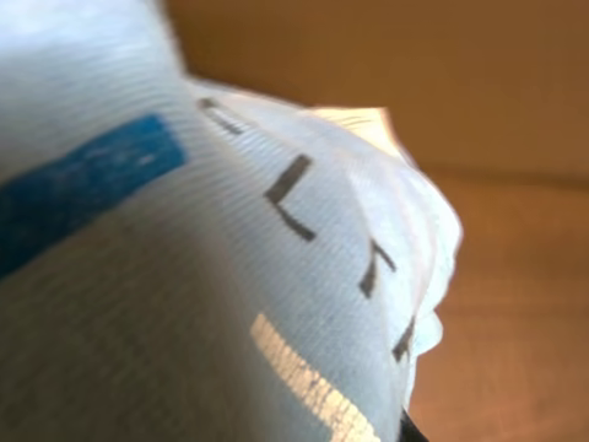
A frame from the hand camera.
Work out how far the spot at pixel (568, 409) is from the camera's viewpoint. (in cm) Looks like 38.5 cm.
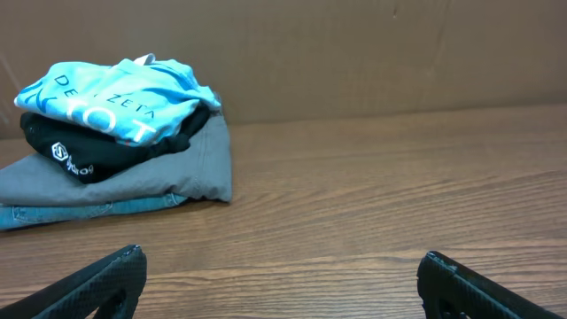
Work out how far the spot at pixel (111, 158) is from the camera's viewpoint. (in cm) Looks like 35.0 cm.
